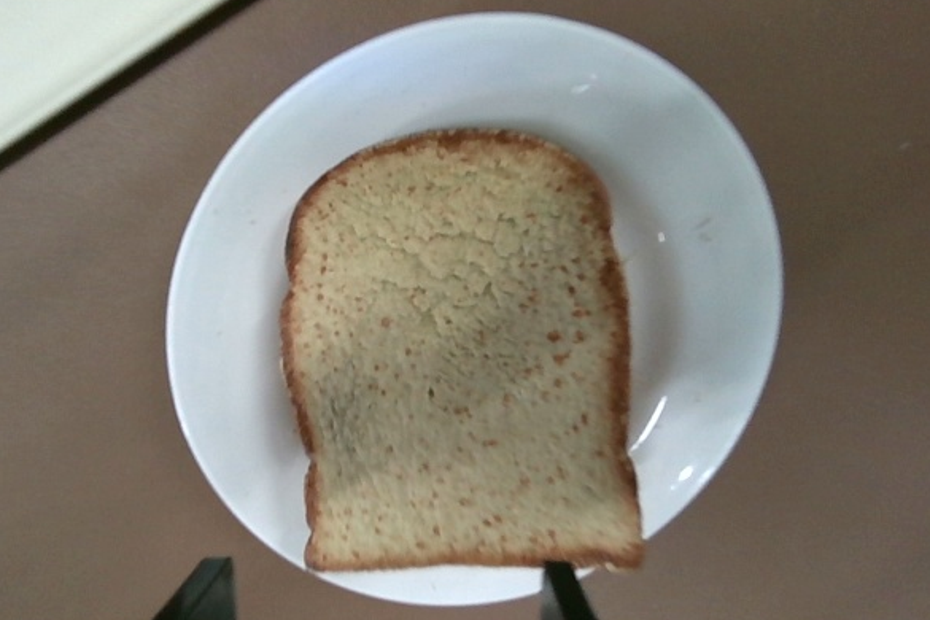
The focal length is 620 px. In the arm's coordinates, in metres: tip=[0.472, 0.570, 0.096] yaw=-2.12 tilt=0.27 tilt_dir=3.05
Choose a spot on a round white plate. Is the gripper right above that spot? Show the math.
Round white plate: pixel (695, 234)
Where the gripper would land: (383, 496)
Gap right in the picture: about 0.120 m
Gap up in the picture: about 0.077 m
Picture right, in the arm's axes = (cos(yaw), sin(yaw)) = (cos(-2.12), sin(-2.12)) = (-0.522, -0.853)
Picture up, in the arm's axes = (-sin(yaw), cos(yaw)) = (0.853, -0.522)
Move = gap right * picture right + gap up * picture up = 0.120 * (-0.522, -0.853) + 0.077 * (0.853, -0.522) = (0.003, -0.143) m
New position = tip + move = (0.472, 0.570) + (0.003, -0.143) = (0.475, 0.427) m
Length of the move = sqrt(0.003^2 + (-0.143)^2) = 0.143 m
Lined up (within 0.02 m)? 0.143 >= 0.02, so no
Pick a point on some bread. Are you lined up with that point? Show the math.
Bread: pixel (455, 337)
Where the gripper would land: (383, 496)
Gap right in the picture: about 0.026 m
Gap up in the picture: about 0.052 m
Picture right, in the arm's axes = (cos(yaw), sin(yaw)) = (cos(-2.12), sin(-2.12)) = (-0.522, -0.853)
Picture up, in the arm's axes = (-sin(yaw), cos(yaw)) = (0.853, -0.522)
Move = gap right * picture right + gap up * picture up = 0.026 * (-0.522, -0.853) + 0.052 * (0.853, -0.522) = (0.031, -0.049) m
New position = tip + move = (0.472, 0.570) + (0.031, -0.049) = (0.503, 0.521) m
Length of the move = sqrt(0.031^2 + (-0.049)^2) = 0.058 m
Lined up (within 0.02 m)? 0.058 >= 0.02, so no
